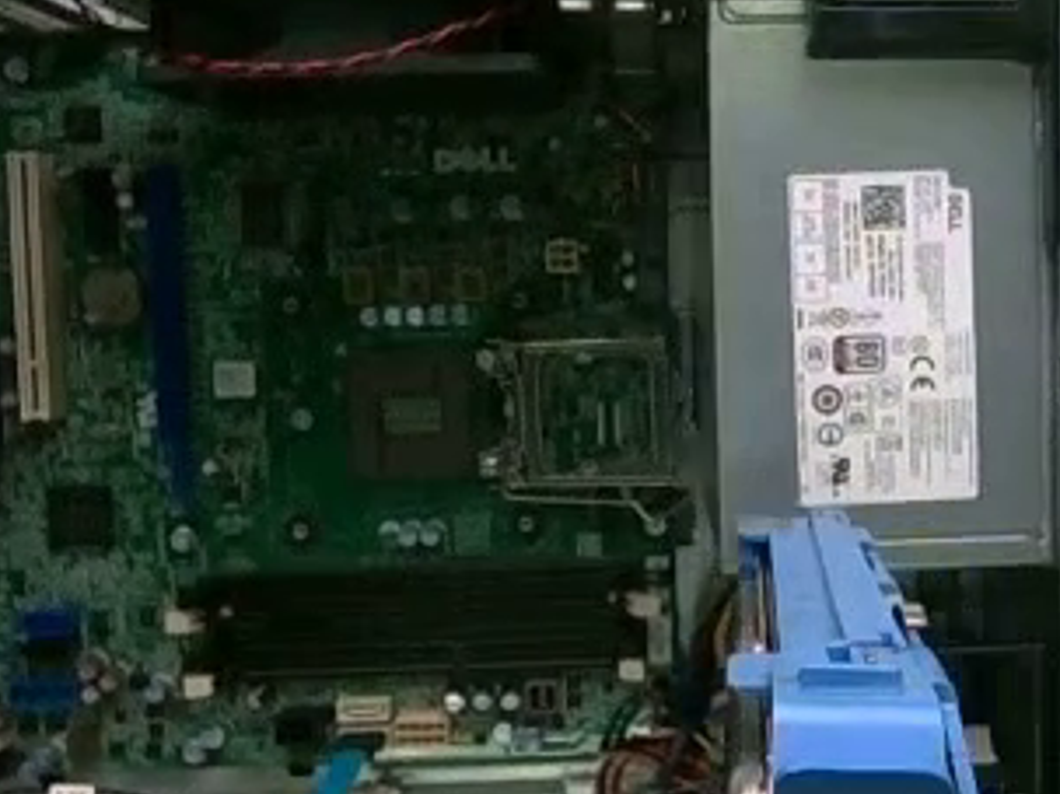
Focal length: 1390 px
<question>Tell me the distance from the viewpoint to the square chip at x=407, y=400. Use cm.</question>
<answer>45.5</answer>
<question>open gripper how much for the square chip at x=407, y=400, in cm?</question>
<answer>3.9</answer>
